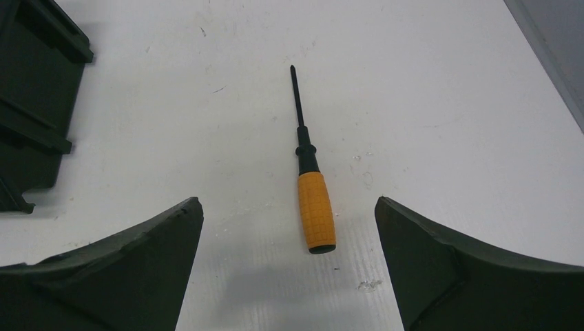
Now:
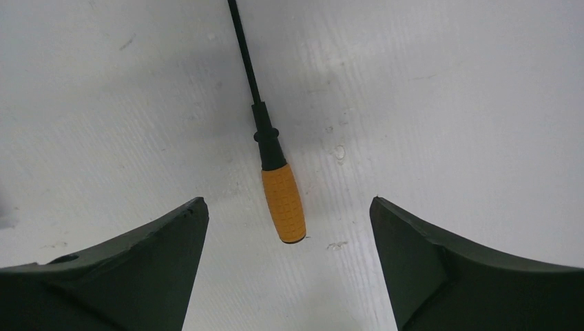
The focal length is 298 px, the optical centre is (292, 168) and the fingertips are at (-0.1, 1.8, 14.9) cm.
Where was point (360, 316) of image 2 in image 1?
out of view
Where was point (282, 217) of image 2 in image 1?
[311, 219]
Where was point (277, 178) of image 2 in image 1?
[312, 178]
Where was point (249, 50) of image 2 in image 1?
[300, 95]
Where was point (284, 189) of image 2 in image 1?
[317, 188]
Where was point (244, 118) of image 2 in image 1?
[289, 142]
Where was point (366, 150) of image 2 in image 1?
[391, 179]
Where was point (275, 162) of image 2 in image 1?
[311, 168]
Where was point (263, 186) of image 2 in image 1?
[297, 195]
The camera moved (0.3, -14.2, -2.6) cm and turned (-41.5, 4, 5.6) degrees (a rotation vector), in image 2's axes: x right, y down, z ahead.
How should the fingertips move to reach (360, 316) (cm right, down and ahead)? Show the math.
In image 1: out of view, so can't triangulate
Depth ≈ 26.6 cm
Right of the camera = (x - centre x) * depth / focal length = (360 - 292) * 26.6 / 298 = 6.1 cm
Down from the camera = (y - centre y) * depth / focal length = (316 - 168) * 26.6 / 298 = 13.2 cm
From the fingertips = (right, down, depth) - fingertips = (6.1, 13.2, 26.6) - (-0.1, 1.8, 14.9) = (6.2, 11.4, 11.7) cm
Between the fingers? no
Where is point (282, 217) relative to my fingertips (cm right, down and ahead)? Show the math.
In image 1: (311, 219)
Lens distortion: small
Corrected for the turn = (311, 219) rotated by (41.5, -4, -5.6) degrees = (284, -18)
Parallax in y = -18 - 217 = -235 px
Pixels from centre = -18 - 168 = -186 px
Depth = (focal length * move down - pixels from centre * move ahead) / parallax = (298 * (-14.2) - (-186) * (-2.6)) / (-235) = (-4231.6 - 483.6) / (-235) = -4715.2 / (-235) = 20.1 cm
Right of the camera = (x - centre x) * depth / focal length = (282 - 292) * 20.1 / 298 = -0.7 cm
Down from the camera = (y - centre y) * depth / focal length = (217 - 168) * 20.1 / 298 = 3.3 cm
From the fingertips = (right, down, depth) - fingertips = (-0.7, 3.3, 20.1) - (-0.1, 1.8, 14.9) = (-0.6, 1.5, 5.2) cm
Between the fingers? no
